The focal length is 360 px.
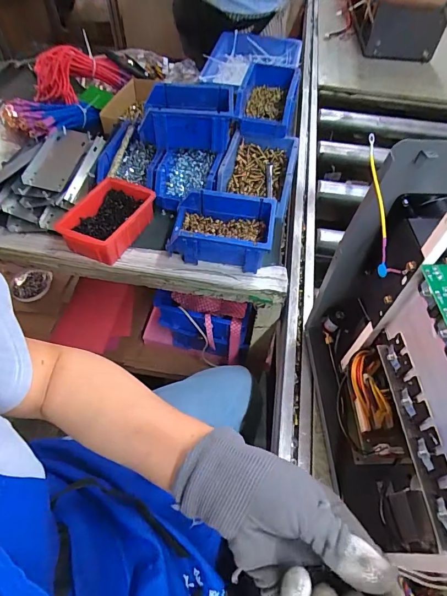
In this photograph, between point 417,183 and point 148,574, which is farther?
point 148,574

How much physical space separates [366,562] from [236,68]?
940mm

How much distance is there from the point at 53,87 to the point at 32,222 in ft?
1.141

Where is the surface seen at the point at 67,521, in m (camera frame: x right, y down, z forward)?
(-0.172, 0.247, 0.403)

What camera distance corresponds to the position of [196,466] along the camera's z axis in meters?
0.257

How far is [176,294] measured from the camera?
0.810 meters

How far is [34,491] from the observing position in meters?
0.261

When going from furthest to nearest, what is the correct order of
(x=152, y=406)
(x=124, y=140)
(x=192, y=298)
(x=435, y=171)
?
(x=192, y=298), (x=124, y=140), (x=435, y=171), (x=152, y=406)

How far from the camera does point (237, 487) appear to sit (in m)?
0.244

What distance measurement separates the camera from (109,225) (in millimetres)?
603

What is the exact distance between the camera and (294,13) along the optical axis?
135.0 centimetres

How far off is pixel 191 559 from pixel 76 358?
0.339 meters

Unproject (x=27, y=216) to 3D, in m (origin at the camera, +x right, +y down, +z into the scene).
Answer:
(-0.334, -0.139, 0.619)

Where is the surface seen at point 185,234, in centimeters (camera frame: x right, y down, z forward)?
(-5.6, -9.3, 53.6)

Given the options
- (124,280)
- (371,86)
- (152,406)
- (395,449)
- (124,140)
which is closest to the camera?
(152,406)

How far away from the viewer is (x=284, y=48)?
2.984 feet

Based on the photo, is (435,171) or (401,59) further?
(401,59)

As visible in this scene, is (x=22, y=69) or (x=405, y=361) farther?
(x=22, y=69)

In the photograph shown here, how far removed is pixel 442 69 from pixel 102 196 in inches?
40.08

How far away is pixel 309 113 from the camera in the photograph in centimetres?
91.3

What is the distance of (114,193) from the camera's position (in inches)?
24.59

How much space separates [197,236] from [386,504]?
41.2cm

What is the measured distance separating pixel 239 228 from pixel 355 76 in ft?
2.528
